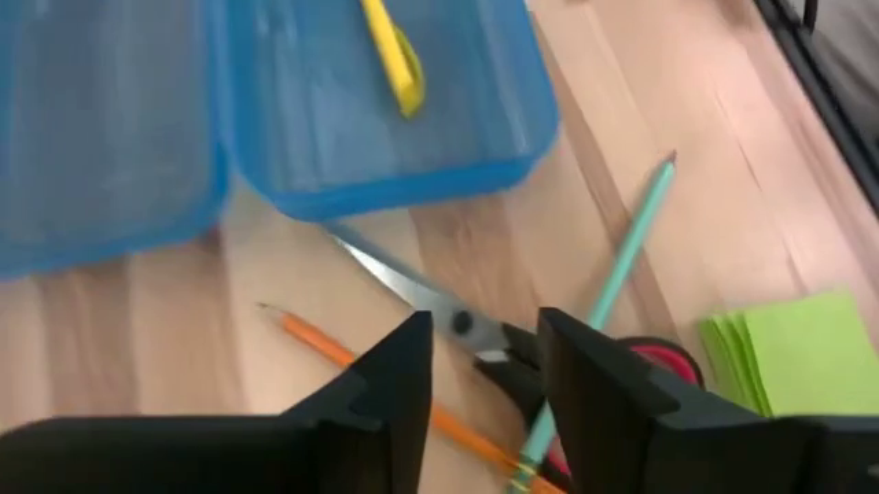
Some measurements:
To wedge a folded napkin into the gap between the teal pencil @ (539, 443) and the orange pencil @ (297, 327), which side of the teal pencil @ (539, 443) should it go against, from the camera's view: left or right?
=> left
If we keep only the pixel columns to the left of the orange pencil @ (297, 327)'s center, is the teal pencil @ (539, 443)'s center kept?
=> no
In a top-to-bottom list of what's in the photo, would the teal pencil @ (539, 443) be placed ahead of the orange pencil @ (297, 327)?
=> no
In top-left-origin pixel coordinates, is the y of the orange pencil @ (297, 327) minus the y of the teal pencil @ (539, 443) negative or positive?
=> negative
